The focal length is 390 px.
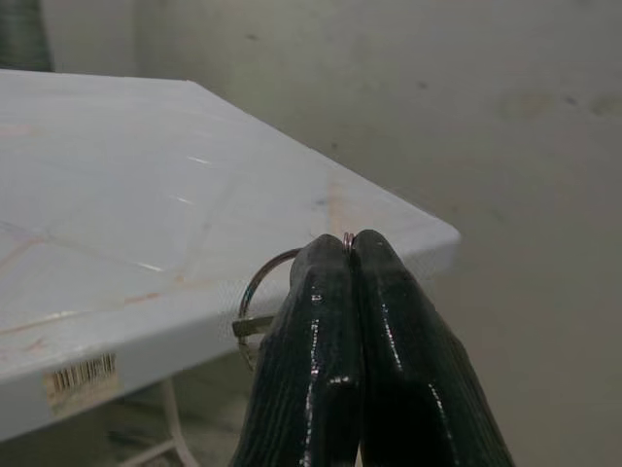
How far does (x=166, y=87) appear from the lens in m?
0.846

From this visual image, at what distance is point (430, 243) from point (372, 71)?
50.7 centimetres

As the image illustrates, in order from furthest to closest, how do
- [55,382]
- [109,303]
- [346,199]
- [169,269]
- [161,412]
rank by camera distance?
[161,412], [346,199], [169,269], [109,303], [55,382]

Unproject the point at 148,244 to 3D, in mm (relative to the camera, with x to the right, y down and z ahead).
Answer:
(-125, 12, 303)

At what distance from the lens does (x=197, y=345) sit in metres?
0.246

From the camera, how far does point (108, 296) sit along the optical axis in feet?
0.808

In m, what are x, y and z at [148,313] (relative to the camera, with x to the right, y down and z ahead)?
(-0.098, 0.051, 0.238)

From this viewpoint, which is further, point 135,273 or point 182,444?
point 182,444

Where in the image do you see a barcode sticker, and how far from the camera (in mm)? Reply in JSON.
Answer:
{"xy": [79, 379], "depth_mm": 207}

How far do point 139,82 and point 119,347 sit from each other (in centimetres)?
78.2

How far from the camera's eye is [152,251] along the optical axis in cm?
29.6

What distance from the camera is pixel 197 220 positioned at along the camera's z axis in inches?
13.81

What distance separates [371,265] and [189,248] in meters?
0.253

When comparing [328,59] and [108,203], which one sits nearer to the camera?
[108,203]

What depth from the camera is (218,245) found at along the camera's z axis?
31.8 centimetres

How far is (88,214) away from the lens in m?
0.331

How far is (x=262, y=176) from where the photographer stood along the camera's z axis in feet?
1.549
